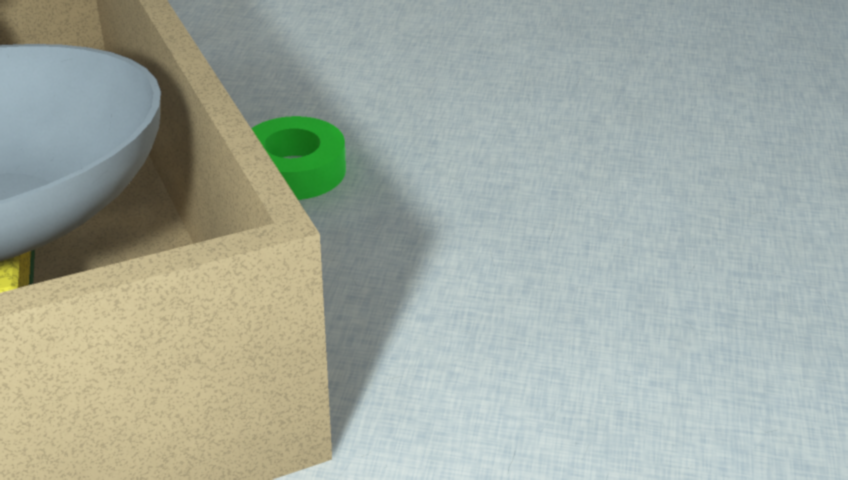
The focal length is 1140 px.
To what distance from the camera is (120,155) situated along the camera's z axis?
1.449 feet

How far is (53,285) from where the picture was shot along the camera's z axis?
1.275 ft

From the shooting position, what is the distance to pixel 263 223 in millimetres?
436

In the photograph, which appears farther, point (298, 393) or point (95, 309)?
point (298, 393)

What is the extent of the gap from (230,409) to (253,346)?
0.031 m

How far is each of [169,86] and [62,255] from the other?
0.113 meters

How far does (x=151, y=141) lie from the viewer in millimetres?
467

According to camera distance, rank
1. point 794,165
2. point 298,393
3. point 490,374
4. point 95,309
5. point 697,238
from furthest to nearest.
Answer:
point 794,165, point 697,238, point 490,374, point 298,393, point 95,309

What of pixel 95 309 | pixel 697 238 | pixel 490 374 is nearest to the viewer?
pixel 95 309

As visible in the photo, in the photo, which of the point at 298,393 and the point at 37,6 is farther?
the point at 37,6

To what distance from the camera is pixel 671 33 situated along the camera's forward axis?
2.654 ft

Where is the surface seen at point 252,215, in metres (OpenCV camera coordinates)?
(-0.068, -0.010, 0.450)

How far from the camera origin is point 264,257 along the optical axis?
0.409 meters

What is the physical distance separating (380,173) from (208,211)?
149 mm

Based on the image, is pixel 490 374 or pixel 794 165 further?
pixel 794 165

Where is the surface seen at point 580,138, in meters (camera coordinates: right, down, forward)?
(0.095, -0.062, 0.695)

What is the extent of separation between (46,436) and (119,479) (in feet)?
0.130

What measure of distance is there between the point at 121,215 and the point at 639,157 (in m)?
0.301

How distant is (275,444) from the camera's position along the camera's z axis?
0.466m

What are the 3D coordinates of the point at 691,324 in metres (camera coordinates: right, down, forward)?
(0.131, 0.041, 0.558)

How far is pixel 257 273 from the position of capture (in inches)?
16.21

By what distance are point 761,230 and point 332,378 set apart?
255mm

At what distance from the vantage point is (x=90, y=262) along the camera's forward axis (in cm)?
58.8
